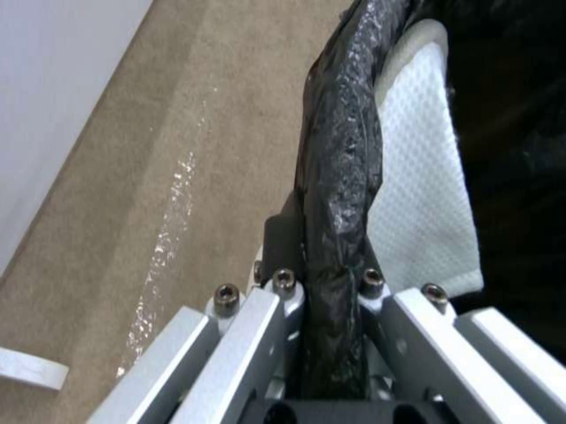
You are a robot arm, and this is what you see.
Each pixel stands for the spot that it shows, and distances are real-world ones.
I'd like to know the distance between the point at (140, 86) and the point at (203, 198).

28.5 cm

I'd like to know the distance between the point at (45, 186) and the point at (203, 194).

27.9 cm

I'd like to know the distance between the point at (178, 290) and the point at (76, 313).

16.2 cm

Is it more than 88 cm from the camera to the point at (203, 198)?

nope

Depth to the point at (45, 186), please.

51.6 cm

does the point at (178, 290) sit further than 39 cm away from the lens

yep

